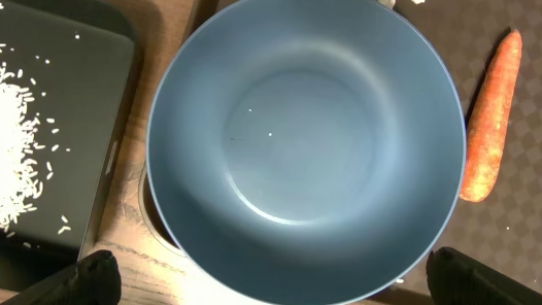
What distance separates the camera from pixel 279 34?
9.04 inches

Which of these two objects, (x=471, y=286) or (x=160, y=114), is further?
(x=160, y=114)

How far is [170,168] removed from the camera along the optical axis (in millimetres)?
215

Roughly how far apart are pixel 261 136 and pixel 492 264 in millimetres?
219

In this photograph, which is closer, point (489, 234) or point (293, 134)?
point (293, 134)

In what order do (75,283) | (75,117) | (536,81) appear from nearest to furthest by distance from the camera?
(75,283) < (75,117) < (536,81)

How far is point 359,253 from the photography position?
0.24 metres

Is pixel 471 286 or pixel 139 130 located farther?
pixel 139 130

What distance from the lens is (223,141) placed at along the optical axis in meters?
0.24

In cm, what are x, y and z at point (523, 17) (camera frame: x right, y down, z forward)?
(20.4, -11.0, 26.6)

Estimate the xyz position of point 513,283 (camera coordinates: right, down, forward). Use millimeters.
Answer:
(51, 28, 70)

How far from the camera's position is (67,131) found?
0.775 ft

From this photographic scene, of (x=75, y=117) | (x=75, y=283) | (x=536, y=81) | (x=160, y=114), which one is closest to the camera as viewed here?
(x=75, y=283)

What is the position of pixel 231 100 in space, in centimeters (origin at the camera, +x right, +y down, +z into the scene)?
(-2.9, -3.8, 24.1)

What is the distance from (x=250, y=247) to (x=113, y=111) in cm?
13.8

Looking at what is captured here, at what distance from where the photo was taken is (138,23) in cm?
24.0

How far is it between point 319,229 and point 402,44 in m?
0.14

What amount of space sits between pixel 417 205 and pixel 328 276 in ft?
0.26

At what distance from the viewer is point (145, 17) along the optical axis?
24.0cm

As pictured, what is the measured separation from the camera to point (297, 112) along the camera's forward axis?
25.0 cm

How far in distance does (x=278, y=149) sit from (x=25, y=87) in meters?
0.18

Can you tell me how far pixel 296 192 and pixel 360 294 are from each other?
8.2 centimetres

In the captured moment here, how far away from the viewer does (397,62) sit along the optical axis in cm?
22.9
